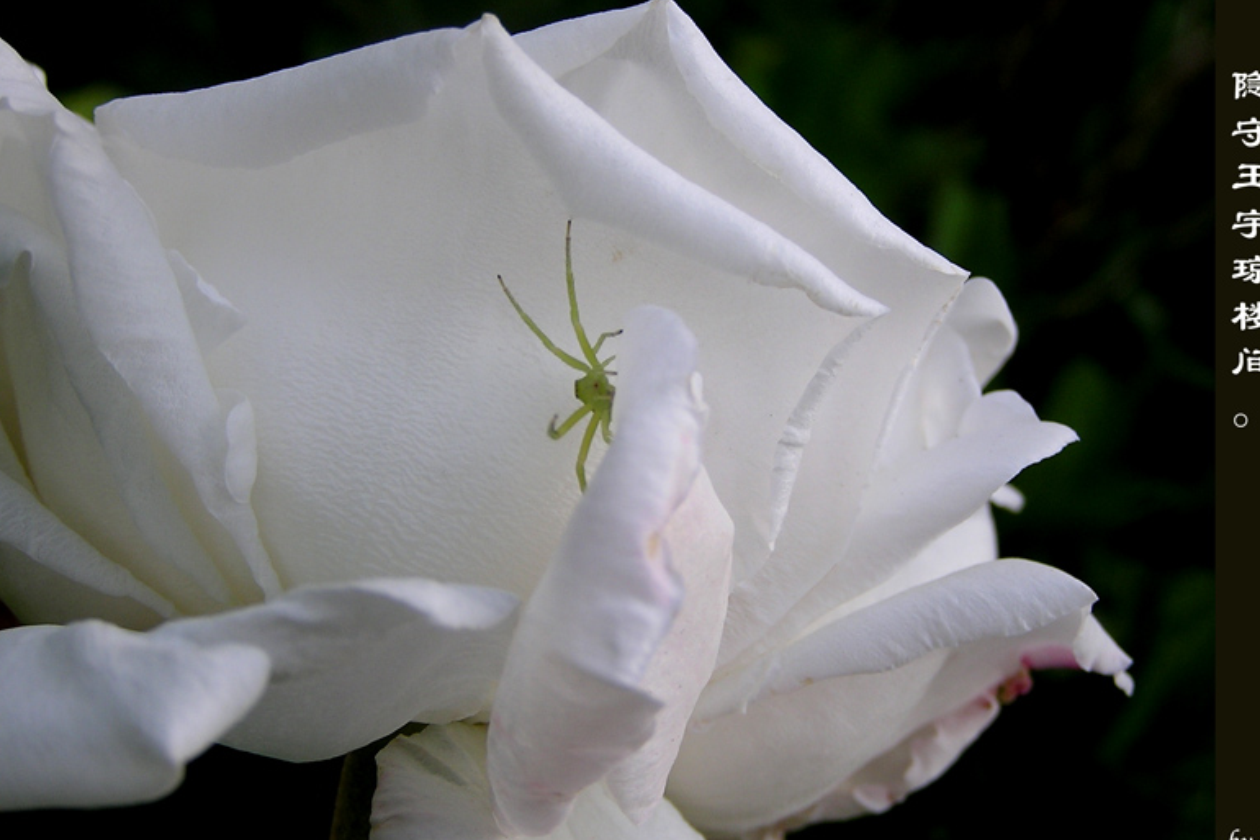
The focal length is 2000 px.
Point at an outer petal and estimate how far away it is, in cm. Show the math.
Pixel: (603, 593)
Opposite edges: (529, 834), (676, 318)
Size in the image = √((676 − 529)² + (834 − 318)²) = 537 px
Actual size ≈ 3.1 cm
Depth = focal length × actual size / size in the image = 2000 × 3.1 / 537 = 11.5 cm
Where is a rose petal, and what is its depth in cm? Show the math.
Pixel: (437, 244)
Opposite edges: (221, 290), (948, 264)
Size in the image = √((948 − 221)² + (290 − 264)²) = 727 px
Actual size ≈ 4.7 cm
Depth = focal length × actual size / size in the image = 2000 × 4.7 / 727 = 12.9 cm
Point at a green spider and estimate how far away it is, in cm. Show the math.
Pixel: (591, 370)
Opposite edges: (568, 220), (585, 488)
Size in the image = √((585 − 568)² + (488 − 220)²) = 269 px
Actual size ≈ 1.7 cm
Depth = focal length × actual size / size in the image = 2000 × 1.7 / 269 = 12.6 cm
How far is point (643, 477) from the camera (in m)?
0.113
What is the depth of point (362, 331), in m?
0.130
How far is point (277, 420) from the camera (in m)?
0.129
